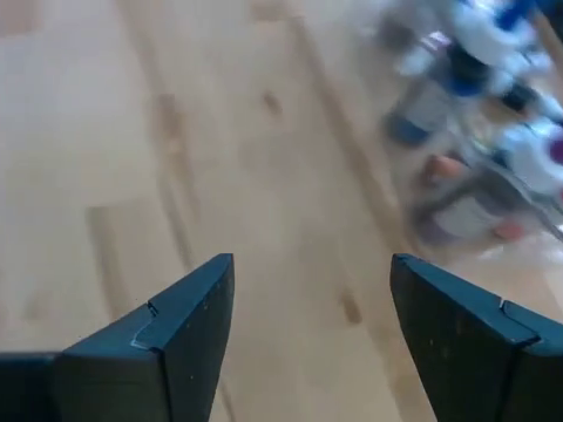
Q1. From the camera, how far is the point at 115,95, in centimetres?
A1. 24.1 centimetres

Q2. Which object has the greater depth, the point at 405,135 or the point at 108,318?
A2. the point at 405,135

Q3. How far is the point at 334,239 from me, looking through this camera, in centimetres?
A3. 23.5 centimetres

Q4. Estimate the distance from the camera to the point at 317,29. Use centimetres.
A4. 28.6 centimetres

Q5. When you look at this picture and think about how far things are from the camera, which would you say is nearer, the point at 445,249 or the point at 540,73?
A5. the point at 445,249

